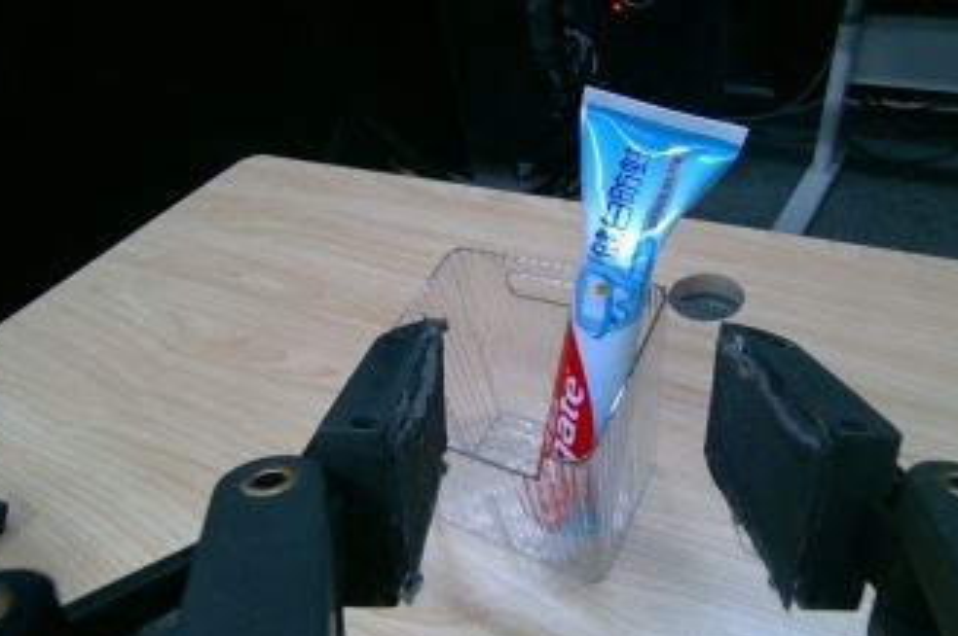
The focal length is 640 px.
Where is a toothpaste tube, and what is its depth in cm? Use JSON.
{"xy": [658, 153], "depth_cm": 22.5}
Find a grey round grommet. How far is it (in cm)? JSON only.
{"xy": [708, 296], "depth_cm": 42.8}
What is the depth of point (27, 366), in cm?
49.2
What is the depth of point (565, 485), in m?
0.24
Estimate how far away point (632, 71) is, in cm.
167.0
